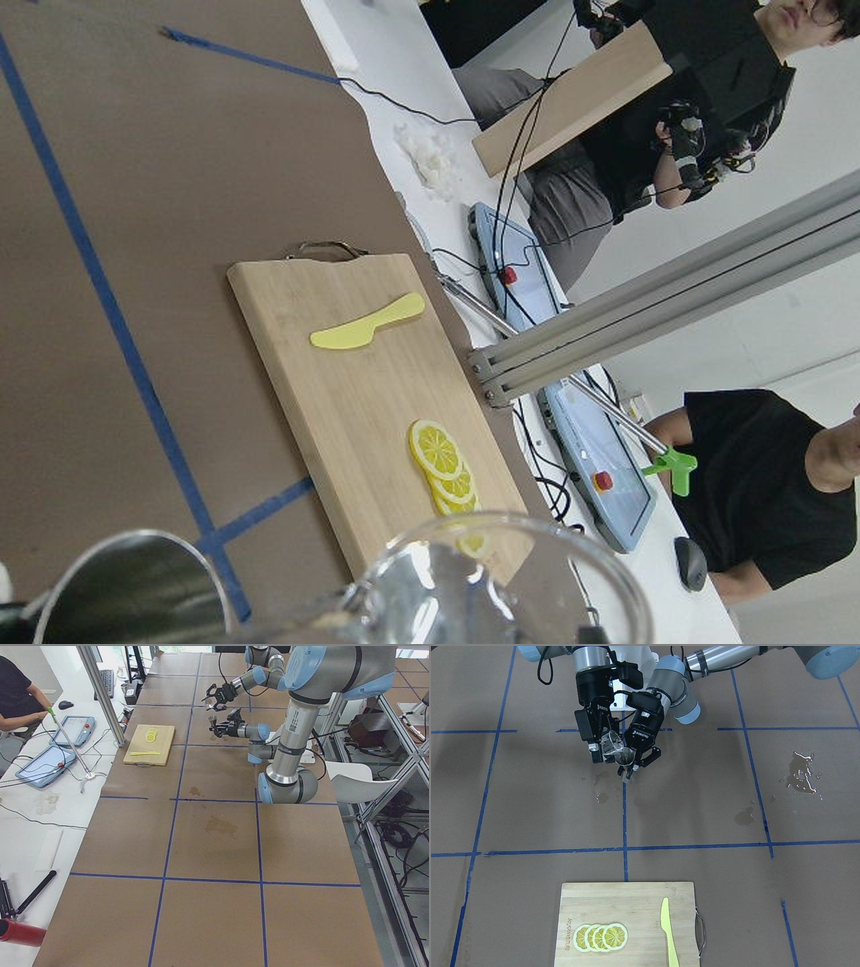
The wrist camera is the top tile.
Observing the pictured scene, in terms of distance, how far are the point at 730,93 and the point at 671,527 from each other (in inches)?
32.99

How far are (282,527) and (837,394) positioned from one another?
2369mm

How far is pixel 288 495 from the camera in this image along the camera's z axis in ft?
1.415

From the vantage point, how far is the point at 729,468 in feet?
5.155

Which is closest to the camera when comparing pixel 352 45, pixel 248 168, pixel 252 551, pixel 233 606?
pixel 233 606

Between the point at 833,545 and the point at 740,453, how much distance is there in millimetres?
287

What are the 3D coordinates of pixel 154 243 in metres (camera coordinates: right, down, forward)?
(-0.194, -0.054, 0.437)

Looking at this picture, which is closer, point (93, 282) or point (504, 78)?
point (93, 282)

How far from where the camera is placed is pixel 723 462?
157.4 centimetres

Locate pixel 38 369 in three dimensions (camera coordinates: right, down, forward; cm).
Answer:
(-21.5, 2.7, 33.8)

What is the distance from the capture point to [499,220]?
1.172 meters

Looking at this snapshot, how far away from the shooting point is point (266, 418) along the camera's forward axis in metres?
0.446

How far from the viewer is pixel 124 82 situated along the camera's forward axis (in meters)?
0.479

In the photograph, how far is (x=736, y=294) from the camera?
55.2cm

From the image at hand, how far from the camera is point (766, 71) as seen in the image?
104.7 cm

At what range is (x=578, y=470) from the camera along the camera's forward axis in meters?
0.991

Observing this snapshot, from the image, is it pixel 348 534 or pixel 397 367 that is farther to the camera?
pixel 397 367

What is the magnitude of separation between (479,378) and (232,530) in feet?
1.157

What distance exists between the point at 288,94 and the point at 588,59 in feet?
2.458

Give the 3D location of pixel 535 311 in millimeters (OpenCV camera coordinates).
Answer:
(186, -14, 1115)

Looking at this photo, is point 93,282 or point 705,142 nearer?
point 93,282

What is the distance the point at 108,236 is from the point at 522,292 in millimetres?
789

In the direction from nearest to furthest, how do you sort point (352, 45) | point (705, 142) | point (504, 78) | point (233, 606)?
point (233, 606) → point (352, 45) → point (705, 142) → point (504, 78)
